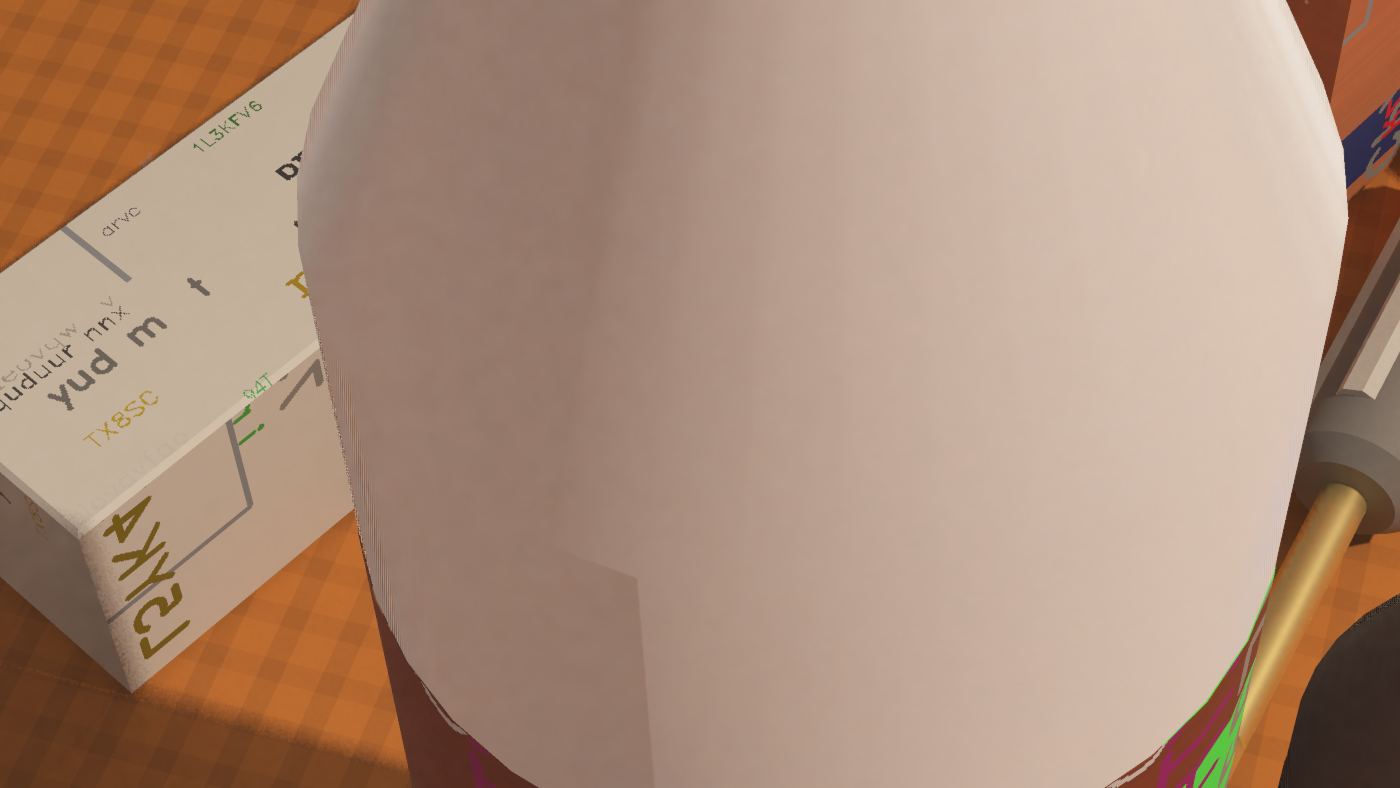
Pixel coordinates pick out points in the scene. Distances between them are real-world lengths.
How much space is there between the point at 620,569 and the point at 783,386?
0.018 meters

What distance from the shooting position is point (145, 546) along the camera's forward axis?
1.279 feet

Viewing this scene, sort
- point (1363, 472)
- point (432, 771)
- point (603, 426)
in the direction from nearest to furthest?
point (603, 426) → point (432, 771) → point (1363, 472)

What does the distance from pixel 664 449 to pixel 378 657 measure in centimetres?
22.8

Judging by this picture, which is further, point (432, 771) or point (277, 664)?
point (277, 664)

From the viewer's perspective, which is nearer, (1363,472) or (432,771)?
(432,771)

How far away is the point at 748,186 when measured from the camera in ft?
0.584

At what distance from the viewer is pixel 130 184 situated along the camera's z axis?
1.355 feet

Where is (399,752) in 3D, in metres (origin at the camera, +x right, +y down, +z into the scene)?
(-0.041, 0.049, 0.401)

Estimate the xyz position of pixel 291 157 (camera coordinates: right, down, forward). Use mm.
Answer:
(-57, -33, 415)

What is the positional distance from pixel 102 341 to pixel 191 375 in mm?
14

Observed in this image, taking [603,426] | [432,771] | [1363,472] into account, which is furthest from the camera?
[1363,472]

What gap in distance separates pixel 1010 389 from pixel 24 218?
0.303 metres

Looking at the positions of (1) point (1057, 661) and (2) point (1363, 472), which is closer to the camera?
(1) point (1057, 661)

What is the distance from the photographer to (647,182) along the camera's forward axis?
0.591ft

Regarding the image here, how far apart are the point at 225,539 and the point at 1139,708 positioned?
0.210 m

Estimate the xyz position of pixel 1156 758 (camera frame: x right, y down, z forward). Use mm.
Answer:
(35, 28, 227)

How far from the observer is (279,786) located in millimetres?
399

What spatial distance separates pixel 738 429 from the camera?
0.612 ft

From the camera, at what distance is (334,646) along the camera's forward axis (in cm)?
41.2

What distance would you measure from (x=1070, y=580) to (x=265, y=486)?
0.224 metres

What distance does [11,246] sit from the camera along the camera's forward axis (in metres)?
0.458

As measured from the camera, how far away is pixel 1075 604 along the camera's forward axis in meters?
0.200
